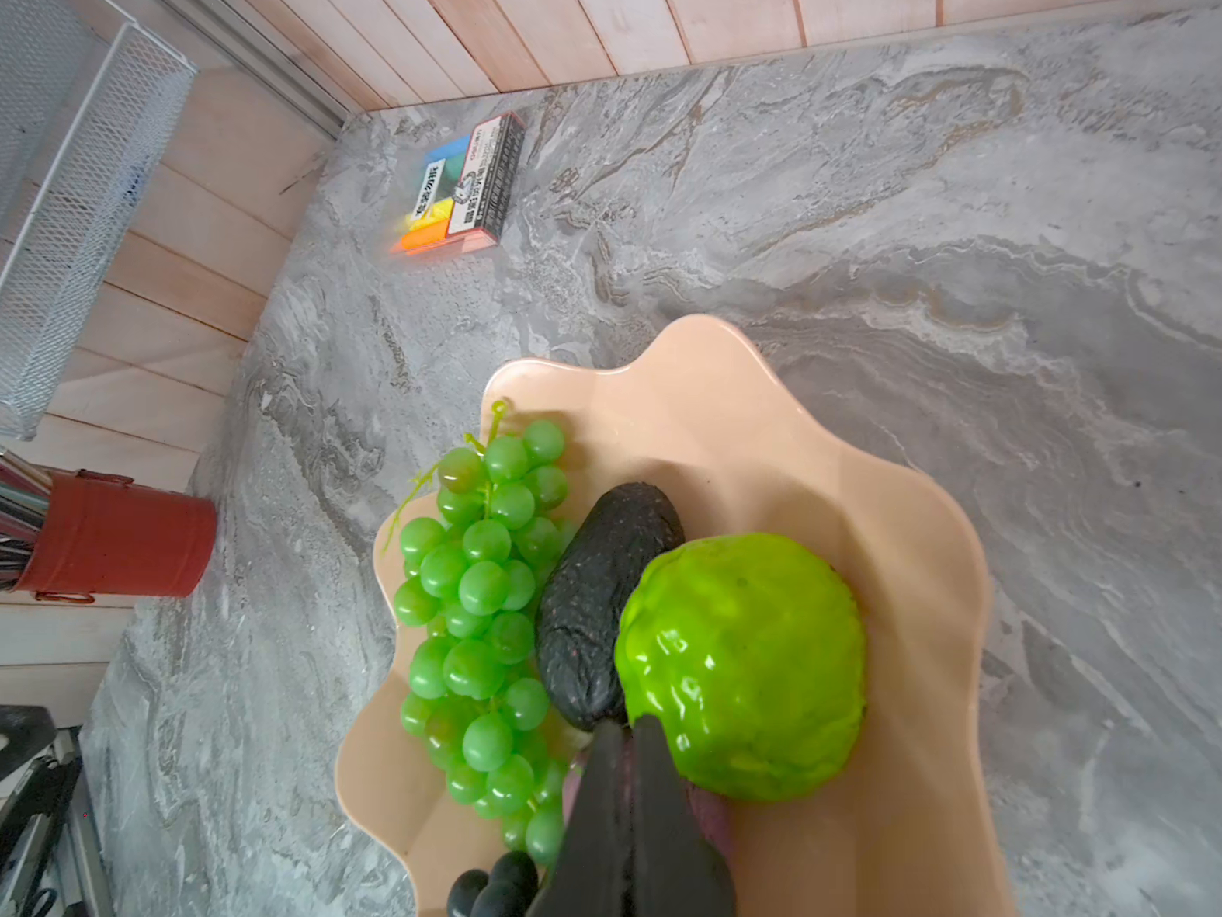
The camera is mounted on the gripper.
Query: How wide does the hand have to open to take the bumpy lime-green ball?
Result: 0.071 metres.
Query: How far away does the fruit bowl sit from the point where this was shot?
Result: 0.147 metres.
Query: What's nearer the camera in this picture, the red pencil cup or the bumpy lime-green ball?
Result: The bumpy lime-green ball.
